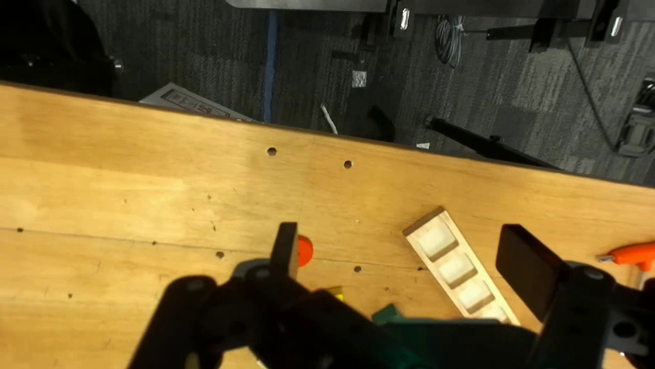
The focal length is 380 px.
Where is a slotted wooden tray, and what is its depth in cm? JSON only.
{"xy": [479, 274], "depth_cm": 45.4}
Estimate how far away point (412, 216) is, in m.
0.421
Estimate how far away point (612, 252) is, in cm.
47.5
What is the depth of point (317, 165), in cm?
38.5
